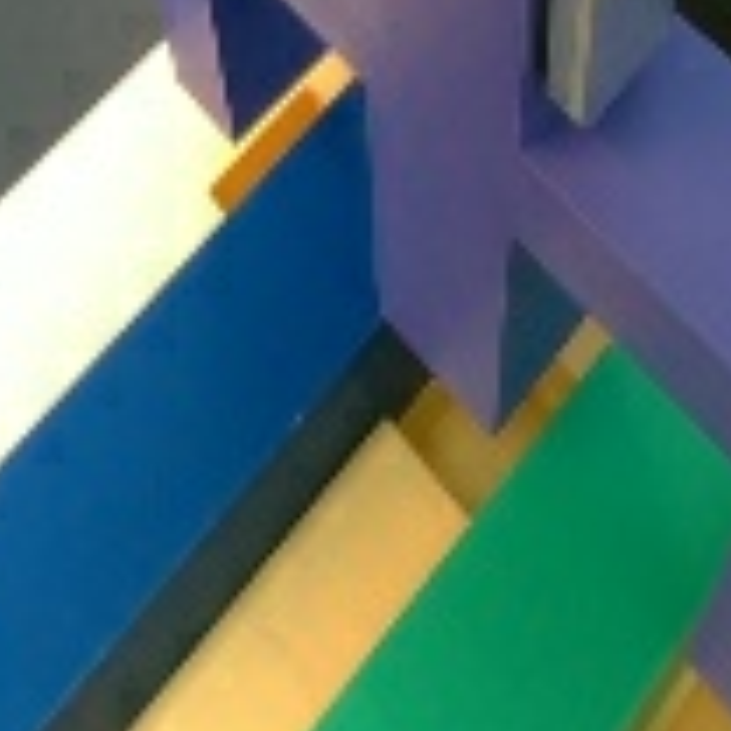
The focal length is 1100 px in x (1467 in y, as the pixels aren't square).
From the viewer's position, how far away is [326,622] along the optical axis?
0.22 metres

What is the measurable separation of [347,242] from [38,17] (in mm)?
181

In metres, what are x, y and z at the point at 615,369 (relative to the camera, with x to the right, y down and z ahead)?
(0.047, 0.000, 0.204)

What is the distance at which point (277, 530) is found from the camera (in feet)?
0.74

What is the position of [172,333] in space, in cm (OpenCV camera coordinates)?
(-3.7, -0.5, 21.7)

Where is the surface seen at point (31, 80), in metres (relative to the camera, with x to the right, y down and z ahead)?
(-0.105, -0.068, 0.346)

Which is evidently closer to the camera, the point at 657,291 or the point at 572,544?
the point at 657,291

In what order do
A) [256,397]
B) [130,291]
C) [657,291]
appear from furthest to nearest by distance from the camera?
[130,291] > [256,397] > [657,291]

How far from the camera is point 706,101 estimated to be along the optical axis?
0.14 m

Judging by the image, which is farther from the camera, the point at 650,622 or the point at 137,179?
the point at 137,179

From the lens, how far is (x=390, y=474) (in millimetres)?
232

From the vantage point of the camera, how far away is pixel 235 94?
0.22m

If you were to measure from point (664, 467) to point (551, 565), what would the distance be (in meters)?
0.03

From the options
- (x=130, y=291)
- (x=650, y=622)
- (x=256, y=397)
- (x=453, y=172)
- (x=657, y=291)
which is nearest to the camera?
(x=657, y=291)

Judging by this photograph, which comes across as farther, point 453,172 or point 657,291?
point 453,172

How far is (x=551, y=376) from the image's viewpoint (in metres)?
0.24

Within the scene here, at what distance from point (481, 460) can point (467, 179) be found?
4.21 inches

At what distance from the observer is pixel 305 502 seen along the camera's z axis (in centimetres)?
23.0

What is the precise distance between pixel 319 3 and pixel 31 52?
21.2cm

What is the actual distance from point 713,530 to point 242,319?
0.09m

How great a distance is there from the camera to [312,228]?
0.22 meters

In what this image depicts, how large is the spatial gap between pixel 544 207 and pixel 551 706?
0.230 feet

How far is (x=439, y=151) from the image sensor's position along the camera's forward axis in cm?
16.1
